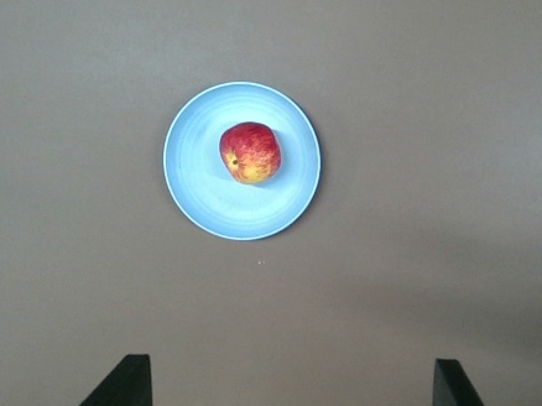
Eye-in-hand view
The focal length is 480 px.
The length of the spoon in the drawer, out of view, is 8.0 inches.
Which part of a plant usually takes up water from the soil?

The roots

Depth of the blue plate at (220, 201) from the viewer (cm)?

About 63.8 centimeters from the camera.

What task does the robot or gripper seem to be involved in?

Moving fruit on or off a plate

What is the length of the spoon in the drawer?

The spoon in the drawer is 8.0 inches long.

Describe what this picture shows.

A red and yellow fruit sits on a light blue plate on a plain grey-brown surface, with two dark gripper fingers at the bottom edge.

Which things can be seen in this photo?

There is a red and yellow fruit, a blue plate, a plain grey-brown surface and two dark gripper fingers.

